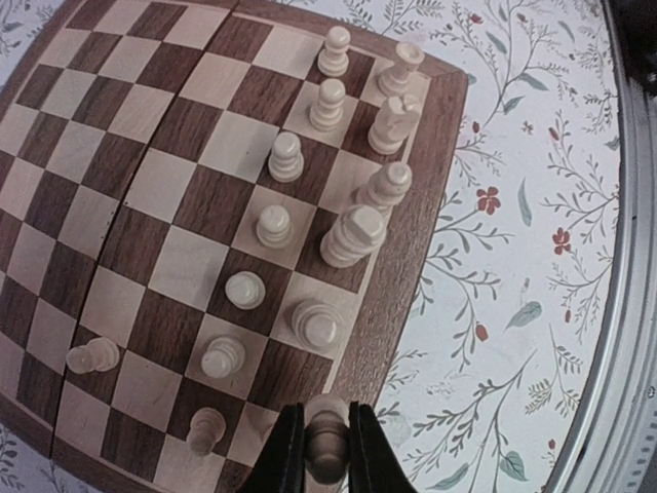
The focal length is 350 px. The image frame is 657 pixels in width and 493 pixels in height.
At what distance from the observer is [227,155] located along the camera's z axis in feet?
0.509

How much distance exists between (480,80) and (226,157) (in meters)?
0.178

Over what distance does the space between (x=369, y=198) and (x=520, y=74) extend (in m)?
0.179

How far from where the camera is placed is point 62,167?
0.477 ft

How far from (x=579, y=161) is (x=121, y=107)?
30.1 centimetres

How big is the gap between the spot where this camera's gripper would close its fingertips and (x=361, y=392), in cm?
5.6

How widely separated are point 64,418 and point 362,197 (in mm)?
184

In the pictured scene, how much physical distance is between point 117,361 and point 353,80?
0.179 m

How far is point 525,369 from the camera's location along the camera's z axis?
0.179 metres

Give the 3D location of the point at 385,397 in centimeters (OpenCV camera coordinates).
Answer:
(3.1, 8.1, 16.9)

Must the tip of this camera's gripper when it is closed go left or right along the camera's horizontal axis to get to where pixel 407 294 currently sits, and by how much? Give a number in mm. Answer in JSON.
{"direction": "right", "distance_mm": 36}

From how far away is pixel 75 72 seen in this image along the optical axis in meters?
0.155

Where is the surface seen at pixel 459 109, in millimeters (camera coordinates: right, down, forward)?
(73, -73, 174)

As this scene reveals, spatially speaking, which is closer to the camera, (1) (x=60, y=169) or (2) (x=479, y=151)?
(1) (x=60, y=169)

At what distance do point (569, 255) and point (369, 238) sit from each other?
0.175 meters

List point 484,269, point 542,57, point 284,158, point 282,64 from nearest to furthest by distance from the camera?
point 284,158
point 282,64
point 484,269
point 542,57

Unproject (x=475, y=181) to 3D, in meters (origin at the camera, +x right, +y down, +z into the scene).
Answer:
(0.089, -0.036, 0.194)

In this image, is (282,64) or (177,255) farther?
(282,64)

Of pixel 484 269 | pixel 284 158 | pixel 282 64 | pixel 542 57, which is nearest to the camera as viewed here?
pixel 284 158

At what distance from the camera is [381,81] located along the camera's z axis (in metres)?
0.165

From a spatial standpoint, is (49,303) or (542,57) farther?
(542,57)

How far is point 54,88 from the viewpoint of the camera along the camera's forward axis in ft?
0.498

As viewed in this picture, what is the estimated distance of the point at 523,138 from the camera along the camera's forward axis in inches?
8.06

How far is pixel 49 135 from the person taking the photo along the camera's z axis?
14.7 cm

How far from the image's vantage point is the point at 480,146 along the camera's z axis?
0.199 m

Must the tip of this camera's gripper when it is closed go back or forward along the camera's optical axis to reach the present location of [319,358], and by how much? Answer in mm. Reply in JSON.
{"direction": "forward", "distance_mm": 52}

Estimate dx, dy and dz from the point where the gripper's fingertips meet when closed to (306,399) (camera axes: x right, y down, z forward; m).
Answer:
(-0.009, 0.016, 0.048)
